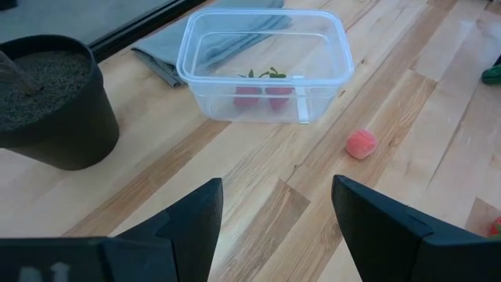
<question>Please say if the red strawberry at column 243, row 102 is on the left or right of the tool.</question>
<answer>Going by the photo, left.</answer>
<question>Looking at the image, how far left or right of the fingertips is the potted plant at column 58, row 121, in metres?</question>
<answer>That's 0.173 metres left.</answer>
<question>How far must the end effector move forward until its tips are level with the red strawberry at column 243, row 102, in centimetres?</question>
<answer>That'd be 17.1 centimetres.</answer>
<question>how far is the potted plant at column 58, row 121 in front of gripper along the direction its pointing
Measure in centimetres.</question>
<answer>About 10.6 centimetres along the axis.</answer>
